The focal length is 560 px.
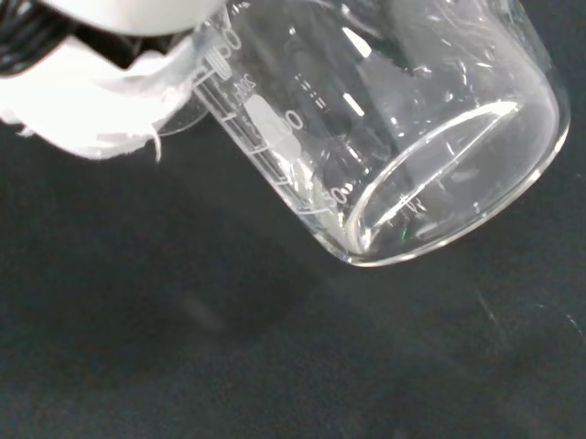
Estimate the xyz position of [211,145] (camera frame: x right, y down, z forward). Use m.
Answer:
(-0.037, -0.033, 0.249)

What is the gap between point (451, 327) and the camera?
0.769 ft

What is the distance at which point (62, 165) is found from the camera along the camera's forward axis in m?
0.24

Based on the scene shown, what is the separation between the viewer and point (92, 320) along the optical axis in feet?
0.73

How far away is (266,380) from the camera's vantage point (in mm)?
223

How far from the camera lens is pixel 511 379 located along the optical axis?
0.23 meters

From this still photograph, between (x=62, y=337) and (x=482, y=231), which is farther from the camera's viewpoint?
(x=482, y=231)

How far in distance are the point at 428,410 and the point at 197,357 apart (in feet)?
0.31

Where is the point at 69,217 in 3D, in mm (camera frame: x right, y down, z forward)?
(-94, -1, 235)

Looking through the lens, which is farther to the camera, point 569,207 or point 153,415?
point 569,207

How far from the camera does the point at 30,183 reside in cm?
23.8

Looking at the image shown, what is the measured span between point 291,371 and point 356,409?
0.03 m

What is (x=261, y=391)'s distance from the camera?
222 mm

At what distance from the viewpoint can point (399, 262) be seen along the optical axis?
0.789 ft

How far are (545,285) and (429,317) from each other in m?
0.05

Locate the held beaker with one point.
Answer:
(393,137)

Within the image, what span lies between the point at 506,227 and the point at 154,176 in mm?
156
